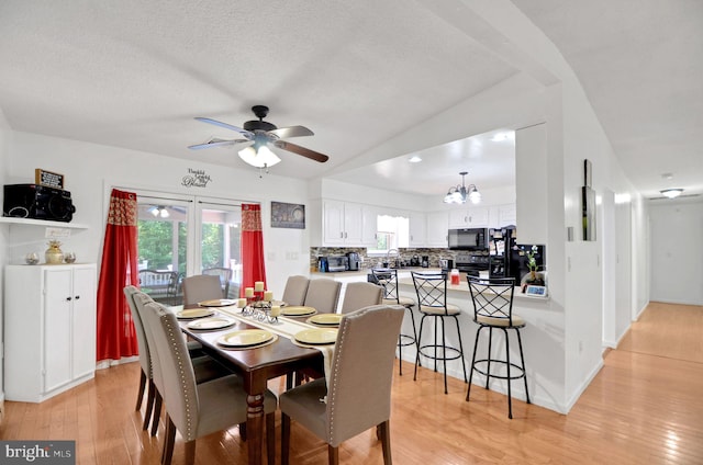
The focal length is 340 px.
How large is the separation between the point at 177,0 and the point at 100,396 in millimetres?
3160

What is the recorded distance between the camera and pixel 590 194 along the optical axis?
315cm

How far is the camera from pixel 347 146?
13.8 feet

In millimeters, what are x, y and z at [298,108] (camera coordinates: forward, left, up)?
(3197, 501, 1173)

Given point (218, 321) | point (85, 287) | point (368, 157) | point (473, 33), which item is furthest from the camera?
point (368, 157)

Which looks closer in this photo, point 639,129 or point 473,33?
point 473,33

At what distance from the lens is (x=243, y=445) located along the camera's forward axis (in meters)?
2.25

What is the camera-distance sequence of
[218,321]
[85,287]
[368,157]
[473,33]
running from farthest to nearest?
1. [368,157]
2. [85,287]
3. [218,321]
4. [473,33]

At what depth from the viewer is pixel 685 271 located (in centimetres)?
743

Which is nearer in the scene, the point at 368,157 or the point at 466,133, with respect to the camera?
the point at 466,133

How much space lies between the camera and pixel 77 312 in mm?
3170

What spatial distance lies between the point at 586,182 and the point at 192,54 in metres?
3.44

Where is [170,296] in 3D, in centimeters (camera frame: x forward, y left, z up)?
(418, 222, -79)

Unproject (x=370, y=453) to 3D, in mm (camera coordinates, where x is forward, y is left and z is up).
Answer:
(2166, -123, -1411)

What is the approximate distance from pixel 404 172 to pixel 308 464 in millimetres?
3709

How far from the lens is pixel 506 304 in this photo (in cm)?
292

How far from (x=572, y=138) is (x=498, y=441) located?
2429 millimetres

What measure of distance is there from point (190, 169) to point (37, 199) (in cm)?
156

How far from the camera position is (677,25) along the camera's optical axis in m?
2.22

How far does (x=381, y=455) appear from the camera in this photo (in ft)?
7.06

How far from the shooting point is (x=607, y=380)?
334cm

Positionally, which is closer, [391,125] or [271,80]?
[271,80]

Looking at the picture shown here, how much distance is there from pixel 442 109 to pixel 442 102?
0.44ft
